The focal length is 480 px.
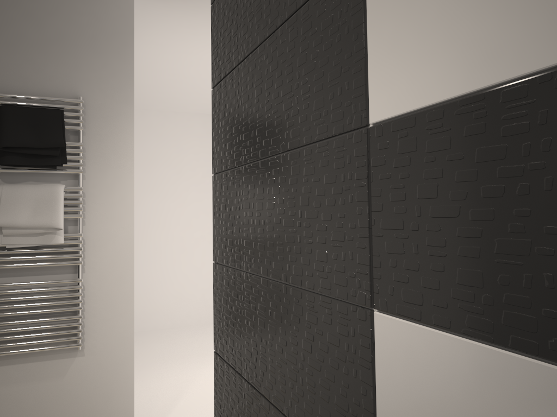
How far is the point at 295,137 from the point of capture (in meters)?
0.98

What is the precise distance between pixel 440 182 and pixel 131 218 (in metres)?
2.22

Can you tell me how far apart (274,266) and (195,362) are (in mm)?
3505

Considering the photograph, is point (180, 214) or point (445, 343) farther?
point (180, 214)

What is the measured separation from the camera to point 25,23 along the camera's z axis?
2425mm

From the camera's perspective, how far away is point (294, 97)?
988 mm

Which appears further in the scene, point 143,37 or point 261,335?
point 143,37

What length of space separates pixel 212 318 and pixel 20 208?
12.4ft

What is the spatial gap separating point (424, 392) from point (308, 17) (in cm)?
68

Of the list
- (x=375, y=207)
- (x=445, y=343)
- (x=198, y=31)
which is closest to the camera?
(x=445, y=343)

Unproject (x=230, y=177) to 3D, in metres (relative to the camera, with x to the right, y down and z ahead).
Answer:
(-0.14, -0.04, 1.38)

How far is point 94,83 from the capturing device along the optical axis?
2538 mm

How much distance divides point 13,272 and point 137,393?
160 cm

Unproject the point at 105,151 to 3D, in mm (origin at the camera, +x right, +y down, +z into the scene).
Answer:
(-911, -216, 2544)

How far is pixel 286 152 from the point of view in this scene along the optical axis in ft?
3.39

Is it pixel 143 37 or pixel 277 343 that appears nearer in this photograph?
pixel 277 343

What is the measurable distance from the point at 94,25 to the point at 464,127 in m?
2.46

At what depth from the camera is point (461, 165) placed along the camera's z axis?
22.2 inches

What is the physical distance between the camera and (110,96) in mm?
2568

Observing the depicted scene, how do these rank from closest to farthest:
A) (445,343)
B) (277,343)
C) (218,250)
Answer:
(445,343), (277,343), (218,250)

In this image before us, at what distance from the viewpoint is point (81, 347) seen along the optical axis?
2449mm

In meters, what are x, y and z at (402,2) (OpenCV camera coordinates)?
(0.17, -0.26, 0.67)

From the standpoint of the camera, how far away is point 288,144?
1013mm
